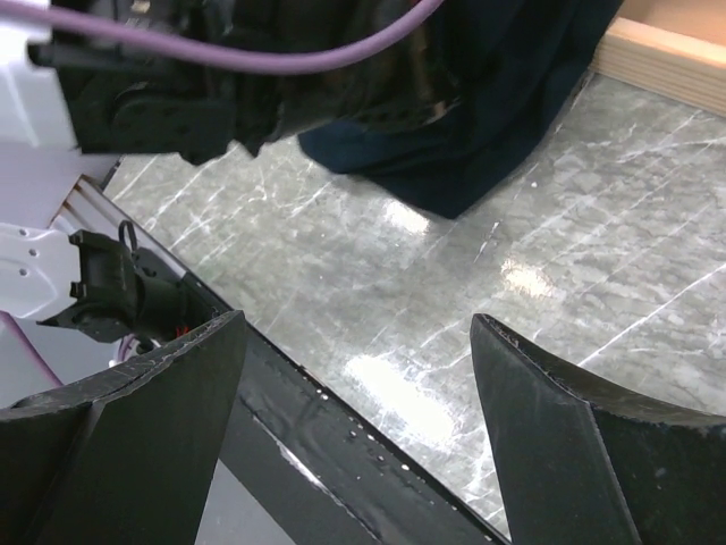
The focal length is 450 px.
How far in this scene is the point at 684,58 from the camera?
1.053 ft

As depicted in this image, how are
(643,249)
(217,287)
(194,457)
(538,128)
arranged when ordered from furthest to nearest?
(217,287)
(538,128)
(643,249)
(194,457)

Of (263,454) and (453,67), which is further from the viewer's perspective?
(263,454)

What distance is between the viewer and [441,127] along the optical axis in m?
0.376

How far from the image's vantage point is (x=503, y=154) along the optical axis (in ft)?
1.296

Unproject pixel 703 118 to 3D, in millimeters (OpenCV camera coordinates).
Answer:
(263, -120, 349)

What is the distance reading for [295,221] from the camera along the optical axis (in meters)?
0.479

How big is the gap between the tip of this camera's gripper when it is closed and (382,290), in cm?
27.2

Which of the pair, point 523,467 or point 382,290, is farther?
point 382,290

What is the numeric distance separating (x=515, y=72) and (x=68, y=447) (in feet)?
1.269

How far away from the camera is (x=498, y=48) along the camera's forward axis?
344 mm

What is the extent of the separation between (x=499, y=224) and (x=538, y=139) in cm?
8.4

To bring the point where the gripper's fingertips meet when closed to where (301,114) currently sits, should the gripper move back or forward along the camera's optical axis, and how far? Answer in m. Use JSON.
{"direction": "forward", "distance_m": 0.096}

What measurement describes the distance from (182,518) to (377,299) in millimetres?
323

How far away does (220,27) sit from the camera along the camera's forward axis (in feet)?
0.656

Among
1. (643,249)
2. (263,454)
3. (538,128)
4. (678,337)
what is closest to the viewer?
(678,337)

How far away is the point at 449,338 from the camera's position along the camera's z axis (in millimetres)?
385

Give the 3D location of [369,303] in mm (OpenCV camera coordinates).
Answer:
(-2, 32, 423)

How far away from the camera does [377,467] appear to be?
381 mm

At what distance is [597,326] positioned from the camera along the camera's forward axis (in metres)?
0.344

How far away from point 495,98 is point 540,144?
62mm

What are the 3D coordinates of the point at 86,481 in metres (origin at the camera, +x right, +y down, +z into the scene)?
(-0.044, 0.033, 0.069)

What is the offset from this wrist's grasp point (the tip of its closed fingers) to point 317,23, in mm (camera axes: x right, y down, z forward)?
(-20, -132, 54)

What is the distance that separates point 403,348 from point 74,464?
0.344 meters

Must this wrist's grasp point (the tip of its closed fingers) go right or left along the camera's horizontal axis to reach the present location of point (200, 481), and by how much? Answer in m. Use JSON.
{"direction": "left", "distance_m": 0.038}

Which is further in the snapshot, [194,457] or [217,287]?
[217,287]

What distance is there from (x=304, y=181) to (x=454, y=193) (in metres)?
0.171
